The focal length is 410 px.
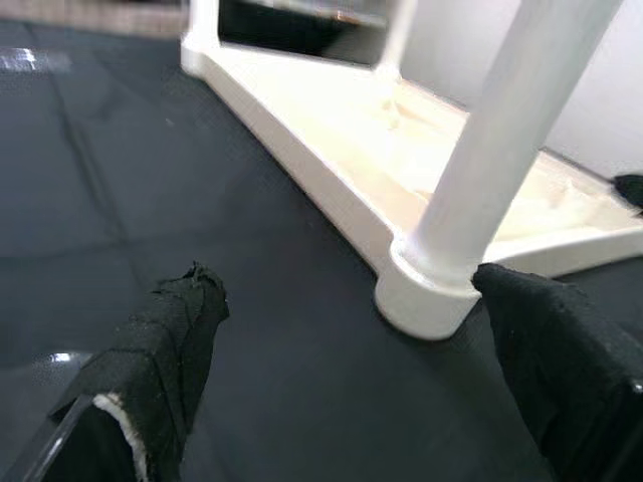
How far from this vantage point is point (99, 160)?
0.28 m

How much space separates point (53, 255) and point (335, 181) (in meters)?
0.17

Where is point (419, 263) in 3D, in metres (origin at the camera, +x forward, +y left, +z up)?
(0.206, -0.048, -0.012)

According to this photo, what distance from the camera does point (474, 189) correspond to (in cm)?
17.8

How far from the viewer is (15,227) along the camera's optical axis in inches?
7.90

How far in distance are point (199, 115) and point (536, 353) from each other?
0.37 metres

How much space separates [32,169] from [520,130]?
0.27 metres

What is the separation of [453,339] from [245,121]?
0.929 ft

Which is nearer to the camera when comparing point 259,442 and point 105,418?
point 105,418

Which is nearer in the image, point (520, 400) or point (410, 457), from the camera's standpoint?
point (520, 400)

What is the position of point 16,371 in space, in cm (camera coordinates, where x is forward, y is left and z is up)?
(14.0, 10.7, -4.5)

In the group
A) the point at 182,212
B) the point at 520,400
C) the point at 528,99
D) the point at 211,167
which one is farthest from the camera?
the point at 211,167

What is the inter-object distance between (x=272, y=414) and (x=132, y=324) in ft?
0.32

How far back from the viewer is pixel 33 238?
19.8 centimetres

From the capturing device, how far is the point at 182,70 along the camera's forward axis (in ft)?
1.63

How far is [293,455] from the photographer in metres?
0.14

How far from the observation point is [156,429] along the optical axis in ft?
0.21

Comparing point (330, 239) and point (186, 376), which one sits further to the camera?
point (330, 239)

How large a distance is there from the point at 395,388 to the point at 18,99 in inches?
13.96

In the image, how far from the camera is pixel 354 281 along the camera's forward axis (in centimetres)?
23.0

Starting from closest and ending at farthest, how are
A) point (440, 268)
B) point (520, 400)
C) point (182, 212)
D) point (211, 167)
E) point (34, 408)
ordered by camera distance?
point (520, 400)
point (34, 408)
point (440, 268)
point (182, 212)
point (211, 167)

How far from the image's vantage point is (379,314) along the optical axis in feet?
0.69

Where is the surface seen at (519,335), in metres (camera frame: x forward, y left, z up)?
(0.083, -0.040, -0.020)
